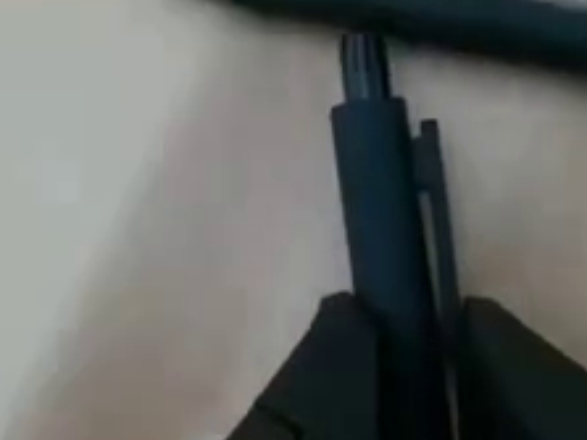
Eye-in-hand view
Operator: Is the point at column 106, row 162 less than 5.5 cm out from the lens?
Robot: no
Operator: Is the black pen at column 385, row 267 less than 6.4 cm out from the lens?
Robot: no
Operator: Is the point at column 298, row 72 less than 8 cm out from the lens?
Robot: no
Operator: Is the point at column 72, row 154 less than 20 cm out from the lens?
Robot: yes
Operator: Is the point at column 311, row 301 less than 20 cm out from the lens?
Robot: yes
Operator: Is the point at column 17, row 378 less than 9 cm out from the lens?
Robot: no
